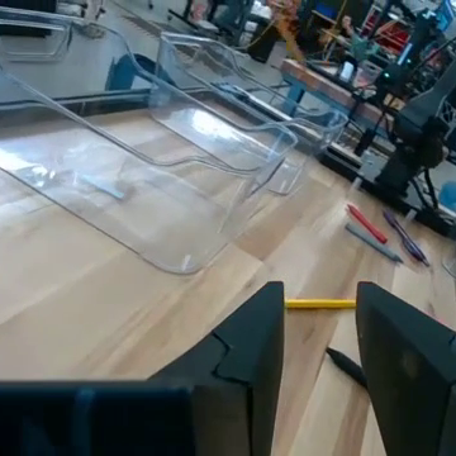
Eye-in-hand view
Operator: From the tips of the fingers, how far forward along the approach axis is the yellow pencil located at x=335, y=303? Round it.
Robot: 0.24 meters.
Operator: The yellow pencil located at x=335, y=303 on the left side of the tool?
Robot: No.
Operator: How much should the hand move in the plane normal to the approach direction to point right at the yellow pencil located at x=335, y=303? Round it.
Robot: 0.03 meters right and 0.14 meters down.
